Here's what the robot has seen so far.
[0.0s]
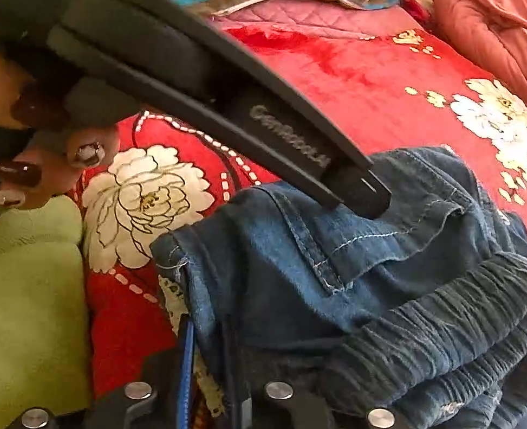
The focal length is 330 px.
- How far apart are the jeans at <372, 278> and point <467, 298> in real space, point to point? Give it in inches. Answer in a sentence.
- From the jeans at <372, 278> to point <467, 298> it is 1.6 in.
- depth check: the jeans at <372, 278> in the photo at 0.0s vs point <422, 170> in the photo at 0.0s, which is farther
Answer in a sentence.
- Comparing how far the jeans at <372, 278> in the photo at 0.0s and point <422, 170> in the photo at 0.0s are from the camera, the farther is point <422, 170> in the photo at 0.0s.
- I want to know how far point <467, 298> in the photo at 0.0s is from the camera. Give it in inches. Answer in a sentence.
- Point <467, 298> in the photo at 0.0s lies at roughly 4.3 in from the camera.
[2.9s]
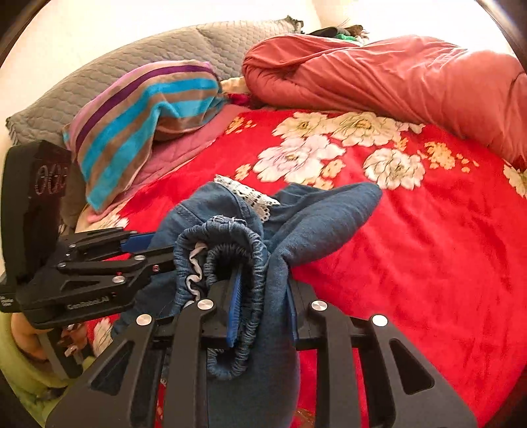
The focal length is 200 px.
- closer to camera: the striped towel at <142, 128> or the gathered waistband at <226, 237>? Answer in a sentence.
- Between the gathered waistband at <226, 237> and the striped towel at <142, 128>, the nearer to the camera turns out to be the gathered waistband.
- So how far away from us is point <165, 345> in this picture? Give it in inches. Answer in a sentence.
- The estimated depth of point <165, 345> from the camera is 2.4 in.
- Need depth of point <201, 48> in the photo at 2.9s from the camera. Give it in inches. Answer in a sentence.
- Point <201, 48> in the photo at 2.9s has a depth from the camera of 29.6 in.
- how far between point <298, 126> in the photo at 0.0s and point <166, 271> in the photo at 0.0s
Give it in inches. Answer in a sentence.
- The estimated distance from point <166, 271> in the photo at 0.0s to point <298, 126> in the photo at 0.0s is 3.3 in.
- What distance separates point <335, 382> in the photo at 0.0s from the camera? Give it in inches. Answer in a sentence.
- Point <335, 382> in the photo at 0.0s appears at a camera distance of 3.9 in.
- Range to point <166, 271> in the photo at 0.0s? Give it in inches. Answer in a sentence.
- Point <166, 271> in the photo at 0.0s has a depth from the camera of 5.1 in.
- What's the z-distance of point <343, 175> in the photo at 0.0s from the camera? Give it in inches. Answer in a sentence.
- As far as I can tell, point <343, 175> in the photo at 0.0s is 3.5 in from the camera.
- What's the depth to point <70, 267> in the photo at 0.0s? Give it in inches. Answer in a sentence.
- From where the picture was taken, point <70, 267> in the photo at 0.0s is about 6.1 in away.
